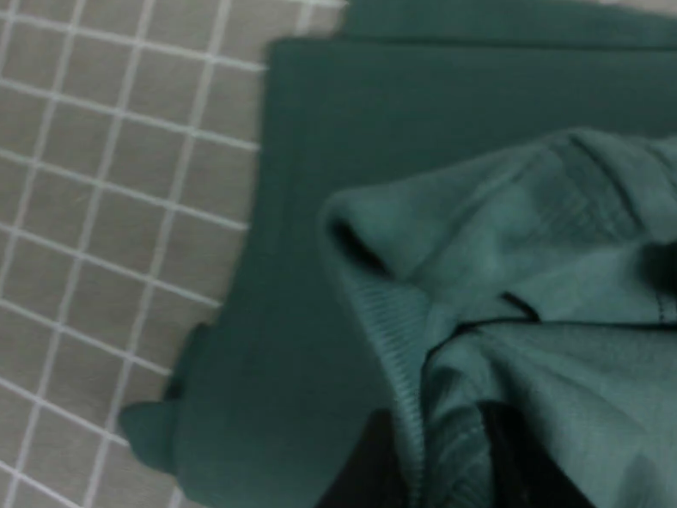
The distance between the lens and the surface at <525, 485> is 88 millimetres.
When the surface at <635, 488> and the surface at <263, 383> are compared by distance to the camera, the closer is the surface at <635, 488>.
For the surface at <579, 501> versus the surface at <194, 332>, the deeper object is the surface at <194, 332>.
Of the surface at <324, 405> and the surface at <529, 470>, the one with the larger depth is the surface at <324, 405>.
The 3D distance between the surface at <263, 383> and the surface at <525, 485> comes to 273 millimetres.
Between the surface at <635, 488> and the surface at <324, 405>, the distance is 197 millimetres.
